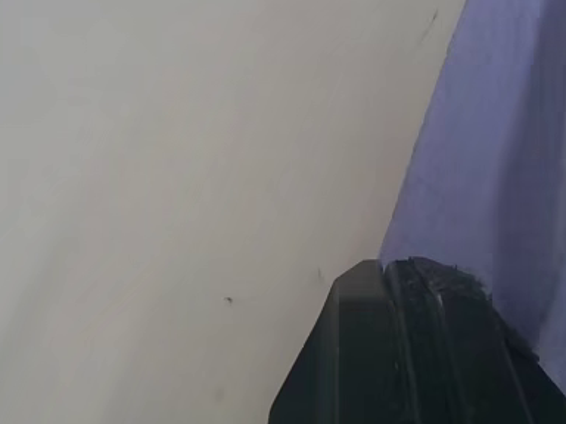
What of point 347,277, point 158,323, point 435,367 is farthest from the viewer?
point 158,323

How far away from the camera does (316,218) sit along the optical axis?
0.394ft

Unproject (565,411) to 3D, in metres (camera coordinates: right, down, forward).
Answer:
(0.031, 0.022, 0.060)

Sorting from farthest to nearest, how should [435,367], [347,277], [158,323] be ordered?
[158,323] → [347,277] → [435,367]

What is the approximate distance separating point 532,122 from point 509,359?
0.204 ft

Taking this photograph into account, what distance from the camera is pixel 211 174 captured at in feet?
0.442

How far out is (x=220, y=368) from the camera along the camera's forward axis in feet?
0.356

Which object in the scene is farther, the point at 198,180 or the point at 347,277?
the point at 198,180

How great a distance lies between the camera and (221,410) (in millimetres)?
104

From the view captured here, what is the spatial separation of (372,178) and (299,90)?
0.033 m

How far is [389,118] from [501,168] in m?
0.031

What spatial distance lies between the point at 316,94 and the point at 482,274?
63 millimetres

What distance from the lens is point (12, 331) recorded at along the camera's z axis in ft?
0.420

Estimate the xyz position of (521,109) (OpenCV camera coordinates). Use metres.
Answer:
(0.047, -0.020, 0.112)

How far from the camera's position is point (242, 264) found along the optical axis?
119 millimetres

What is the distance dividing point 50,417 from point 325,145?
0.077m

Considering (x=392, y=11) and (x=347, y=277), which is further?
(x=392, y=11)

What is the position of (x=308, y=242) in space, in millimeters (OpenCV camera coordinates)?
(5, 6, 118)

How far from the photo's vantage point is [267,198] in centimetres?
12.7

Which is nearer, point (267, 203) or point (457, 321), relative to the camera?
point (457, 321)

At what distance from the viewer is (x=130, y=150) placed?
14.6 cm

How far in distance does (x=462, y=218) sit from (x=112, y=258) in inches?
2.94

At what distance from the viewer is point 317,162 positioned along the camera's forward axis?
0.128m
